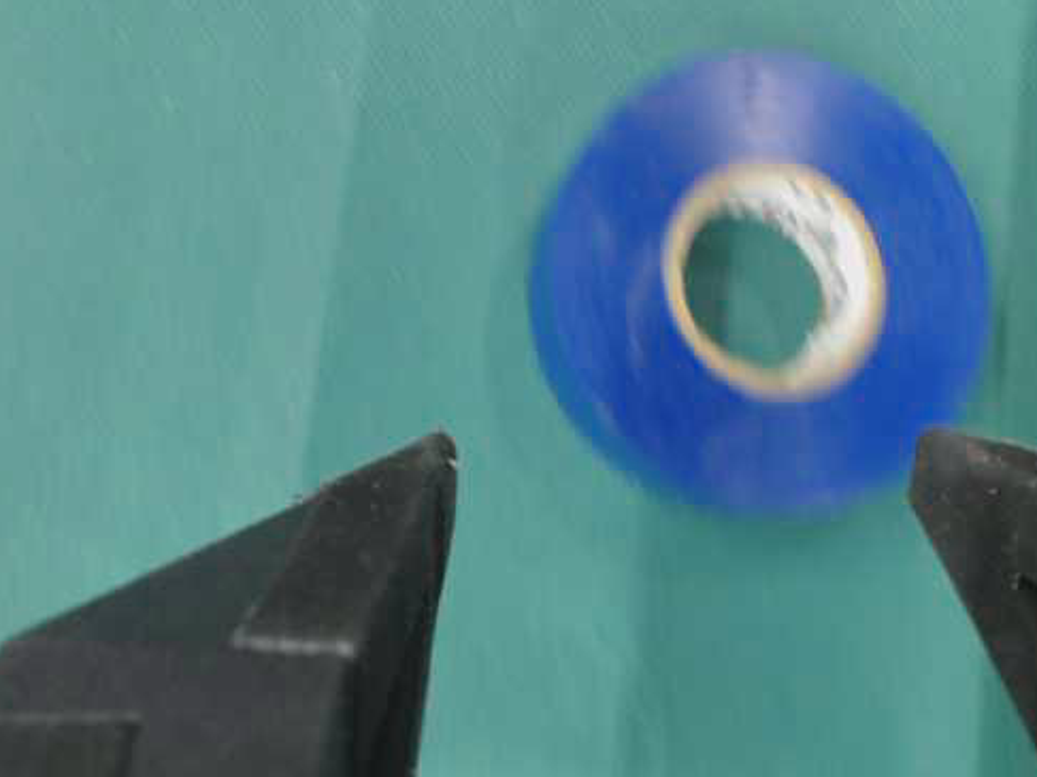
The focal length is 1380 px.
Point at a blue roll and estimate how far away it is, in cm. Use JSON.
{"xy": [616, 348], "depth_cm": 22.1}
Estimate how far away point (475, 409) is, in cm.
23.5
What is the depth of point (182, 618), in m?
0.09
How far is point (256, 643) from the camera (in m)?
0.09
